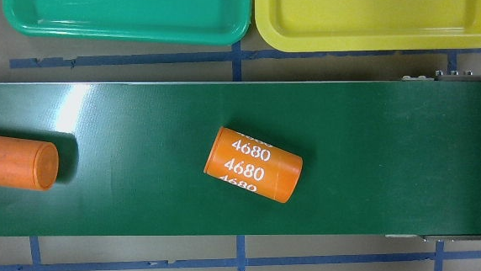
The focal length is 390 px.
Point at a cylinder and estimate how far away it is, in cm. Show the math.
Position in the image: (260, 167)
Edges: (212, 149), (296, 182)
Apparent size = sqrt((296 - 212)^2 + (182 - 149)^2) = 90 px
True size: about 8.1 cm
Depth = focal length * true size / apparent size = 390 * 8.1 / 90 = 35.1 cm
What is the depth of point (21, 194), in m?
0.384
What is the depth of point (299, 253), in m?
0.467
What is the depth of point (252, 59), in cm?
42.6
